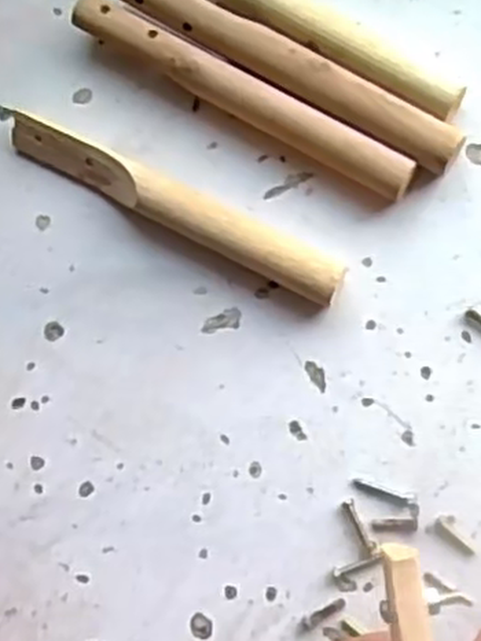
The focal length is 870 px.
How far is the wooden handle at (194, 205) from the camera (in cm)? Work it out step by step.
Edge pixels: (12, 122), (340, 288)
True size ≈ 16.9 cm
Size in pixels = √((340 - 12)² + (288 - 122)²) = 368 px
Depth = focal length × true size / size in pixels = 870 × 16.9 / 368 = 40.0 cm
